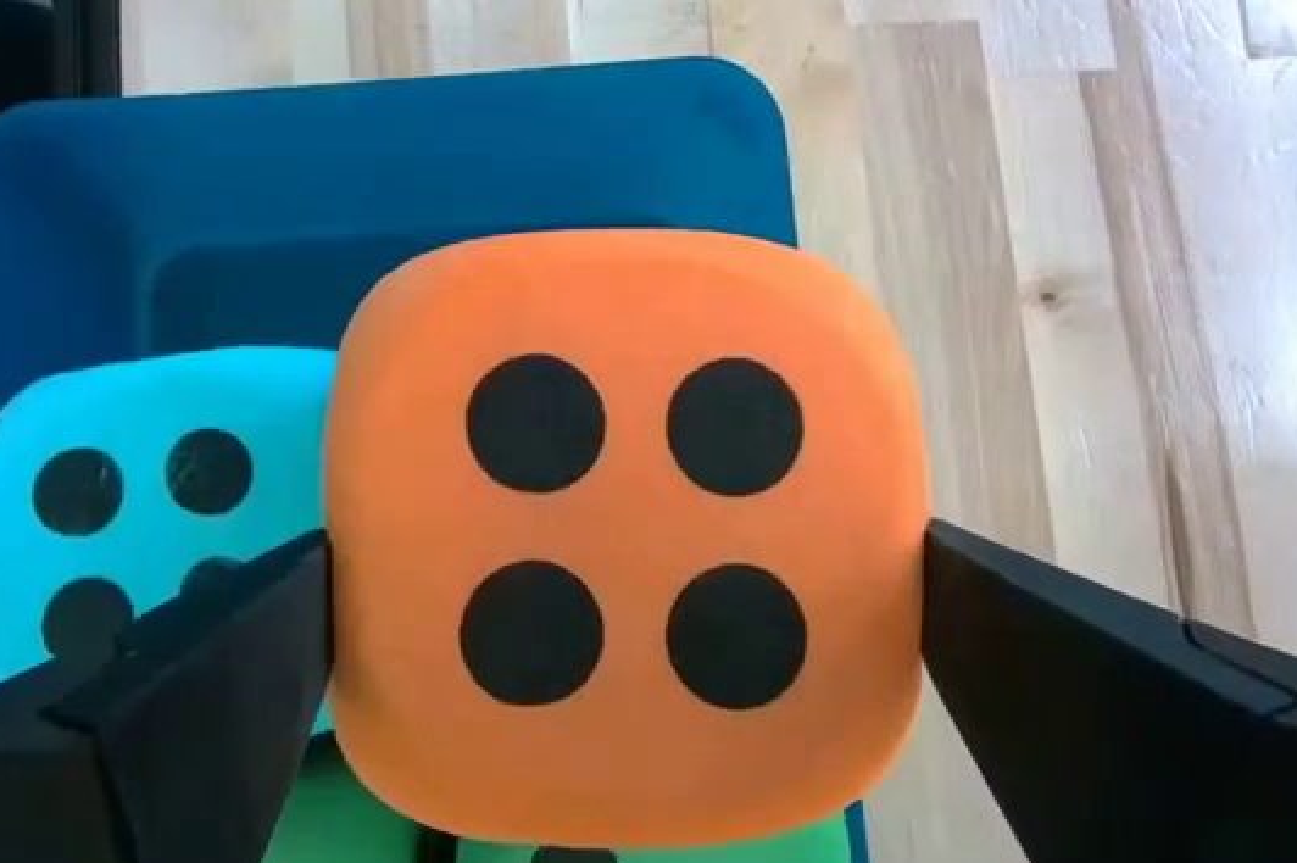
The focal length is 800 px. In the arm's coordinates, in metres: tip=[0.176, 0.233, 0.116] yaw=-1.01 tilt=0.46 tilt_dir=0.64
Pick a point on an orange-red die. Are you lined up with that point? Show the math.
Orange-red die: pixel (625, 537)
Where the gripper would land: (642, 569)
Offset right in the image ≈ -0.003 m
Offset up in the image ≈ 0.005 m
Image right, in the arm's axes = (cos(yaw), sin(yaw)) = (cos(-1.01), sin(-1.01)) = (0.532, -0.847)
Image up, in the arm's axes = (-sin(yaw), cos(yaw)) = (0.847, 0.532)
Move = offset right × image right + offset up × image up = -0.003 × (0.532, -0.847) + 0.005 × (0.847, 0.532) = (0.003, 0.005) m
Goal = tip + move = (0.176, 0.233) + (0.003, 0.005) = (0.179, 0.238) m
Length of the move = √(0.003² + 0.005²) = 0.006 m
Lined up (within 0.02 m)? 0.006 < 0.02, so yes
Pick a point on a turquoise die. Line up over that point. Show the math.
Turquoise die: pixel (118, 500)
Where the gripper would land: (642, 569)
Offset right in the image ≈ -0.097 m
Offset up in the image ≈ 0.010 m
Image right, in the arm's axes = (cos(yaw), sin(yaw)) = (cos(-1.01), sin(-1.01)) = (0.532, -0.847)
Image up, in the arm's axes = (-sin(yaw), cos(yaw)) = (0.847, 0.532)
Move = offset right × image right + offset up × image up = -0.097 × (0.532, -0.847) + 0.010 × (0.847, 0.532) = (-0.043, 0.087) m
Goal = tip + move = (0.176, 0.233) + (-0.043, 0.087) = (0.133, 0.320) m
Length of the move = √((-0.043)² + 0.087²) = 0.097 m
Lined up already (within 0.02 m)? 0.097 ≥ 0.02, so no
